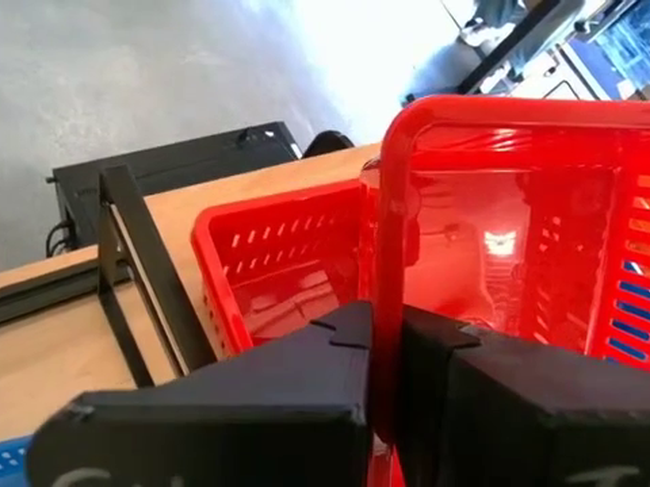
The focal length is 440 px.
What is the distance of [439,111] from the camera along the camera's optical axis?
0.258ft

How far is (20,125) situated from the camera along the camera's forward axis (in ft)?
3.872

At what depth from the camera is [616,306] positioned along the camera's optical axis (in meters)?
0.163

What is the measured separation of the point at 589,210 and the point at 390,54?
213.0 centimetres

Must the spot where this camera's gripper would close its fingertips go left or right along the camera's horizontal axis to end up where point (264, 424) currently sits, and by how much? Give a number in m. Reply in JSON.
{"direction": "left", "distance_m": 0.016}

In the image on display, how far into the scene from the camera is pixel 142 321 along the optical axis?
332mm

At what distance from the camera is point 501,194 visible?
0.508ft

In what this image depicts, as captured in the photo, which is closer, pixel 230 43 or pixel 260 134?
pixel 260 134

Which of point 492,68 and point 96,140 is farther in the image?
point 492,68

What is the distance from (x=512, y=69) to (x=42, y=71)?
1.956m

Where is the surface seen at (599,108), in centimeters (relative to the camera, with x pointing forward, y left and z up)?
(8.4, -5.3, 2.6)

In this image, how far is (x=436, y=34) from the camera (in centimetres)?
236.5

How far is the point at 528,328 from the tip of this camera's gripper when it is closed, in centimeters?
8.5

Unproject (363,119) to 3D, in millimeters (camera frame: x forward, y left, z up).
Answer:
(1792, -157, 505)

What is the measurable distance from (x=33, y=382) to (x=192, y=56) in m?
1.489

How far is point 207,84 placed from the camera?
1.519 metres

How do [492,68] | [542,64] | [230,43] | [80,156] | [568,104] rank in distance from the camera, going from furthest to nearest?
[542,64], [492,68], [230,43], [80,156], [568,104]

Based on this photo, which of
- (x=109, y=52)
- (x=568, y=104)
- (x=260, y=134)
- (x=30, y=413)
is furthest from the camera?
(x=109, y=52)

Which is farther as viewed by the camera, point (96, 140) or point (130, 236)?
point (96, 140)

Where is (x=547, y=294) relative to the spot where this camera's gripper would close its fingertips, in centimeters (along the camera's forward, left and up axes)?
(5.4, -7.3, 0.1)

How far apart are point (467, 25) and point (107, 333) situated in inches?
102.46

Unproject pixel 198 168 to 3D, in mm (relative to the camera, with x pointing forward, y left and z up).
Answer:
(843, 243, 144)

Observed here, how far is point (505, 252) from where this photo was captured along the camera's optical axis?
0.527ft

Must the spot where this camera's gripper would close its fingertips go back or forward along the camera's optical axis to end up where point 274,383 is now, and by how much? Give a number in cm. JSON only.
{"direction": "back", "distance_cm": 5.7}

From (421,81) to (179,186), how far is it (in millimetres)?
1627

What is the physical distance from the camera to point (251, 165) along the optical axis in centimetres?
88.5

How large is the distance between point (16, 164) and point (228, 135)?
2.081ft
